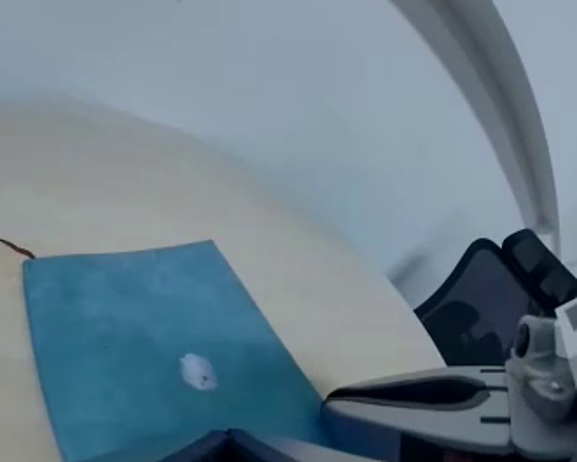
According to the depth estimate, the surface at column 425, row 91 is 82 centimetres from the camera.
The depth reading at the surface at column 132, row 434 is 8 centimetres.
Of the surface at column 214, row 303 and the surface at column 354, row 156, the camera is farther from the surface at column 354, row 156.
